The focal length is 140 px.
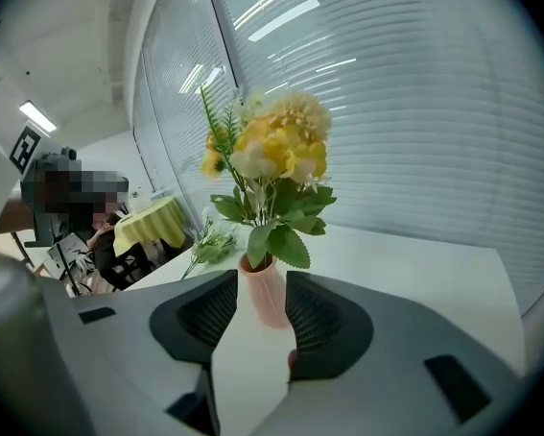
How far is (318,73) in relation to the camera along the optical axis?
0.756 feet

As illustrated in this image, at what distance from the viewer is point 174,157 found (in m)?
1.001

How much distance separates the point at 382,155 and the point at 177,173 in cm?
144.5

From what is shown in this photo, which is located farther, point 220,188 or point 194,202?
point 194,202

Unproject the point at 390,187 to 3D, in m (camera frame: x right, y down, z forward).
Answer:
(0.271, -0.063, 0.279)

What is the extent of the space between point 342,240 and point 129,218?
2.071 m

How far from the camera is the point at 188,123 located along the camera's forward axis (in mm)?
623

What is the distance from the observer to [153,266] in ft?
5.292

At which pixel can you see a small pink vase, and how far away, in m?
[265, 305], 0.181 m

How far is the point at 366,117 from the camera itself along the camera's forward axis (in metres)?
0.235

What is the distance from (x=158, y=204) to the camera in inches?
59.93

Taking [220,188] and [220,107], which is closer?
[220,107]

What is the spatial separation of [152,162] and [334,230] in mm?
2783

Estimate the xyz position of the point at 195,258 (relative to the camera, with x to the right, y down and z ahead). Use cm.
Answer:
(-19.9, 11.1, 34.9)

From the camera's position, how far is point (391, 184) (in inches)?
10.76

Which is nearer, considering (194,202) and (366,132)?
(366,132)

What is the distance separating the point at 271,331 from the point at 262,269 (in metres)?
0.133

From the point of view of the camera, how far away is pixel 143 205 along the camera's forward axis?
1438 mm
